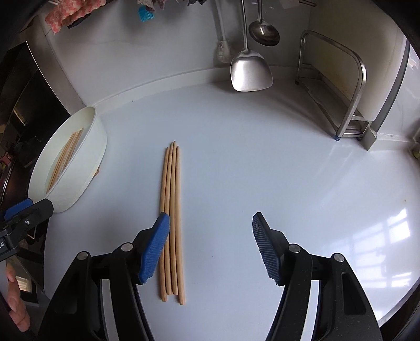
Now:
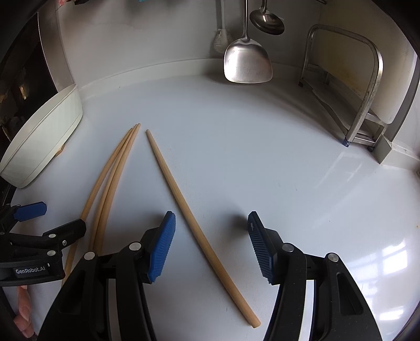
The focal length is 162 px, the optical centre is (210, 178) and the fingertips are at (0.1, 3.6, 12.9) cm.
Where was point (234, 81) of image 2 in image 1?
[241, 91]
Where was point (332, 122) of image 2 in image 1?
[325, 120]
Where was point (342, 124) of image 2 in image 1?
[333, 122]
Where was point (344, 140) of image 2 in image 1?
[335, 135]
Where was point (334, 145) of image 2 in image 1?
[327, 141]
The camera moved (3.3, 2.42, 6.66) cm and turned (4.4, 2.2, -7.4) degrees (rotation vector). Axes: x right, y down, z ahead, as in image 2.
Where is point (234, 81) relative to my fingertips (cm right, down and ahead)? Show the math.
Same point in image 1: (241, 91)
Lens distortion: too large to triangulate
Estimated depth ~ 26.4 cm
Right of the camera ~ 4.5 cm
Down from the camera ~ -18.4 cm
Offset = (right, down, depth) - fingertips = (4.5, -18.4, 26.4) - (0.1, 3.6, 12.9) = (4.4, -22.0, 13.5) cm
If I closed now, would that point be between the fingertips? no
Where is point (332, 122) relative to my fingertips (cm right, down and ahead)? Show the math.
Same point in image 1: (325, 120)
Lens distortion: too large to triangulate
Estimated depth ~ 20.6 cm
Right of the camera ~ 20.8 cm
Down from the camera ~ -9.7 cm
Offset = (right, down, depth) - fingertips = (20.8, -9.7, 20.6) - (0.1, 3.6, 12.9) = (20.7, -13.3, 7.7) cm
If I closed now, would that point be between the fingertips? no
